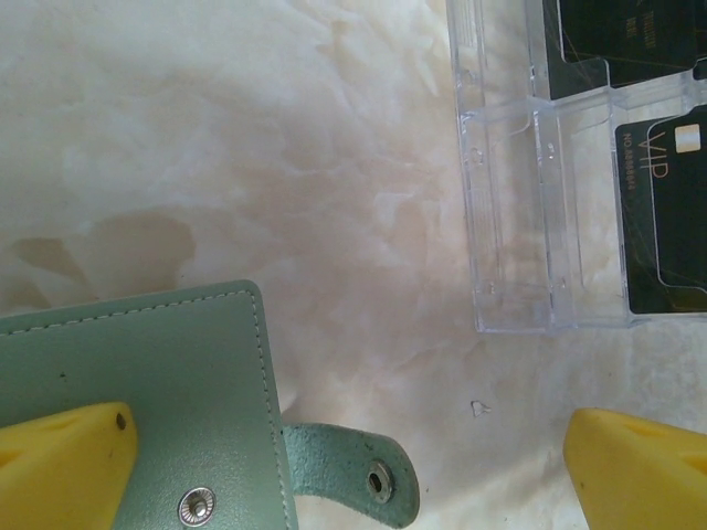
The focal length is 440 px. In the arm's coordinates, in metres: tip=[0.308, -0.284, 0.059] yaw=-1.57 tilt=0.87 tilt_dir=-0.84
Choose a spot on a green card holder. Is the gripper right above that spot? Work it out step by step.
Green card holder: at (144, 375)
Spot straight below the gripper: (273, 402)
Error right in the image ≈ -0.033 m
Error up in the image ≈ 0.010 m
Image right, in the arm's axes = (cos(yaw), sin(yaw)) = (cos(-1.57), sin(-1.57)) = (0.001, -1.000)
Image up, in the arm's axes = (-sin(yaw), cos(yaw)) = (1.000, 0.001)
Move = error right * image right + error up * image up = -0.033 * (0.001, -1.000) + 0.010 * (1.000, 0.001) = (0.010, 0.033) m
New position = tip + move = (0.308, -0.284) + (0.010, 0.033) = (0.318, -0.251) m
Distance to move = sqrt(0.010^2 + 0.033^2) = 0.034 m
Lined up (within 0.02 m)? 0.034 >= 0.02, so no
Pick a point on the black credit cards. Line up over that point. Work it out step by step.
Black credit cards: at (663, 210)
Spot straight below the gripper: (273, 402)
Error right in the image ≈ 0.158 m
Error up in the image ≈ 0.068 m
Image right, in the arm's axes = (cos(yaw), sin(yaw)) = (cos(-1.57), sin(-1.57)) = (0.001, -1.000)
Image up, in the arm's axes = (-sin(yaw), cos(yaw)) = (1.000, 0.001)
Move = error right * image right + error up * image up = 0.158 * (0.001, -1.000) + 0.068 * (1.000, 0.001) = (0.068, -0.158) m
New position = tip + move = (0.308, -0.284) + (0.068, -0.158) = (0.376, -0.442) m
Distance to move = sqrt(0.068^2 + (-0.158)^2) = 0.172 m
Lined up to begin with (within 0.02 m)? 0.172 >= 0.02, so no
